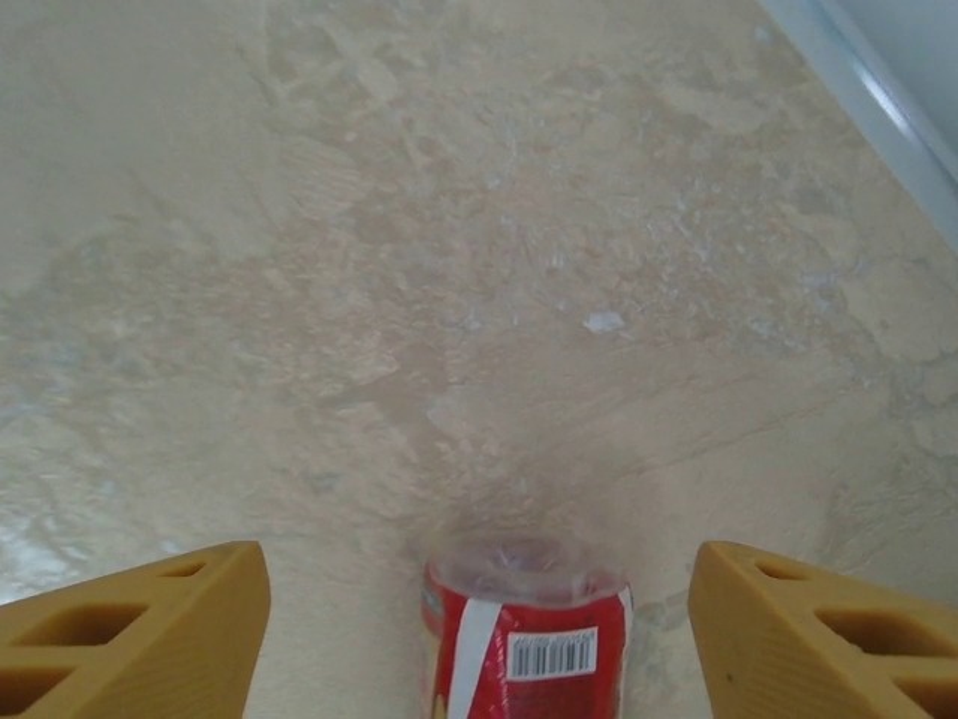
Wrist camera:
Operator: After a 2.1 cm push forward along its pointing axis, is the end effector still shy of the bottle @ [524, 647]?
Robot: Yes.
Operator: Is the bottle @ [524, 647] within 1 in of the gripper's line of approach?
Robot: No.
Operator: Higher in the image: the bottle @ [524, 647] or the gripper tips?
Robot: The gripper tips.
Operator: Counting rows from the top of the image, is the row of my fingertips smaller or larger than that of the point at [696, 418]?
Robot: Larger.
